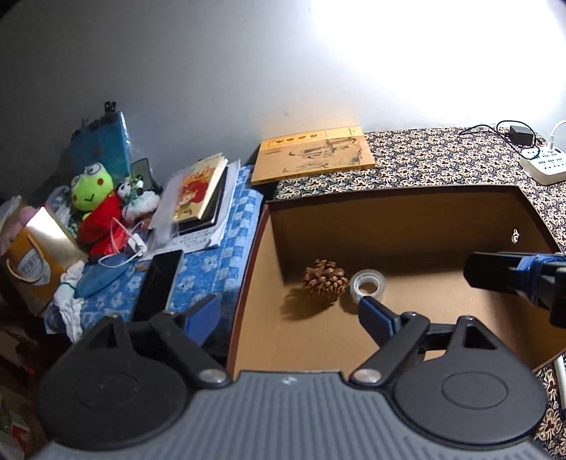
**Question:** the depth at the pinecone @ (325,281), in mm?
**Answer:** 270 mm.

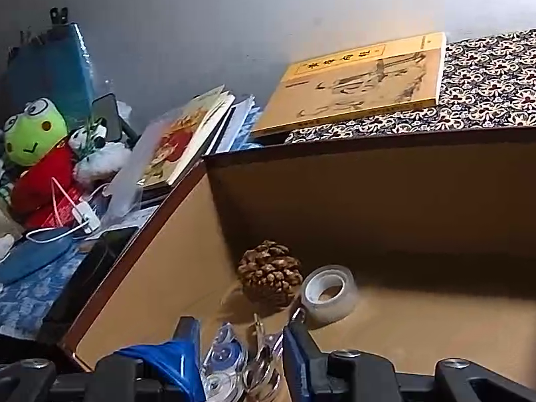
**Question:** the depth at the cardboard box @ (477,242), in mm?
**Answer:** 325 mm.

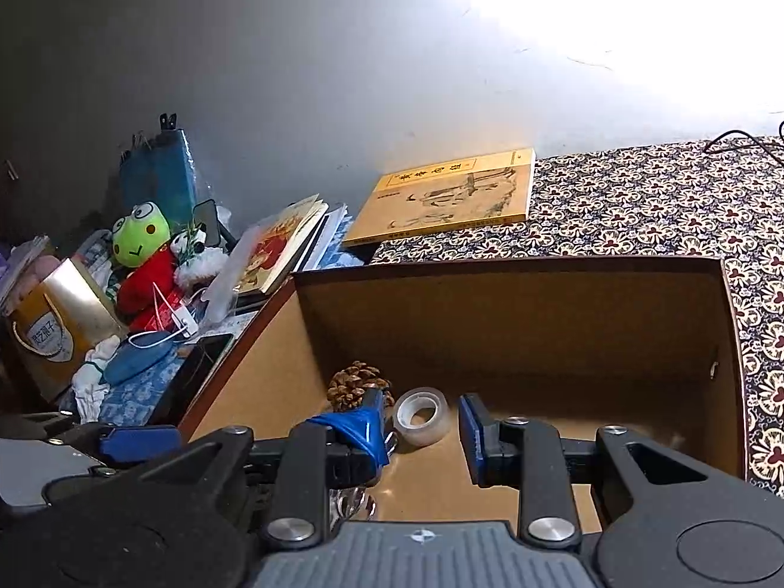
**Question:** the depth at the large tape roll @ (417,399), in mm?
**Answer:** 324 mm.

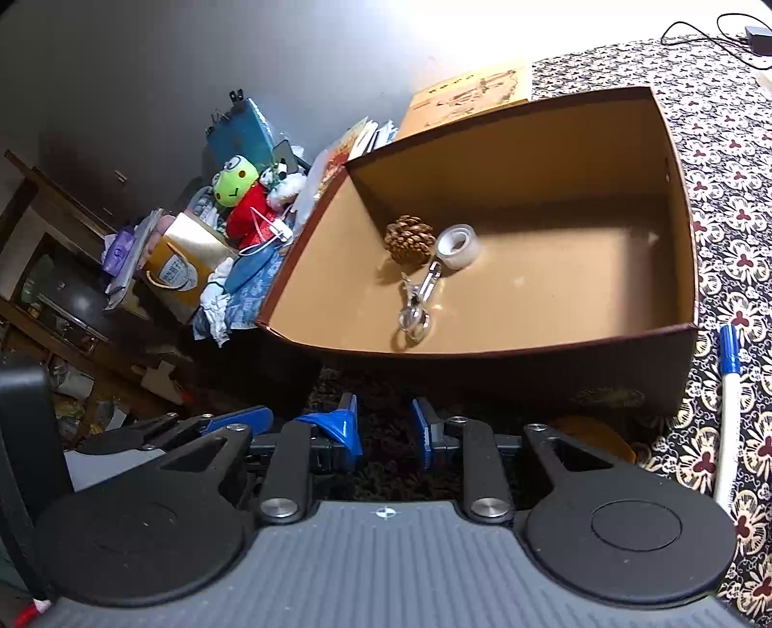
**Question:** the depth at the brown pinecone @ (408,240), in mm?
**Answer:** 333 mm.

